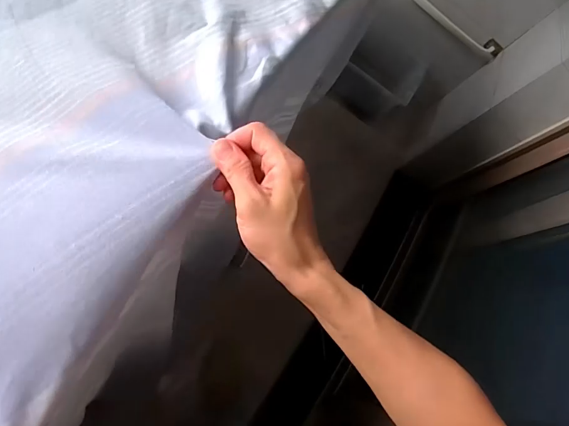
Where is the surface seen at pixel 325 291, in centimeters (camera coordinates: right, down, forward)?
(3.0, 5.6, 27.2)

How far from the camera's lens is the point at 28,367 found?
226mm

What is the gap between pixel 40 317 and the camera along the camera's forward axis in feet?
0.778

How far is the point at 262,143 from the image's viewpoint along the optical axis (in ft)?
0.945

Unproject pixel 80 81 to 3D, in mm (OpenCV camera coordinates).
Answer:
(-179, -123, 299)

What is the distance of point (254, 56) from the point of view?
0.373 metres

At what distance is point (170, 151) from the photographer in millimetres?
293

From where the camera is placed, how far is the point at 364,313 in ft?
0.899

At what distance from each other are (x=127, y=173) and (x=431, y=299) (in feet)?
3.164

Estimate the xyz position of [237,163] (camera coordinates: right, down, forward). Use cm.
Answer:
(-3.4, -3.7, 28.5)

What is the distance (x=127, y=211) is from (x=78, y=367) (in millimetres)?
129

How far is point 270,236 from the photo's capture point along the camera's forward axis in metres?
0.267

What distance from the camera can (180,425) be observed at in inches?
40.74

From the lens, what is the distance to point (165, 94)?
347 millimetres
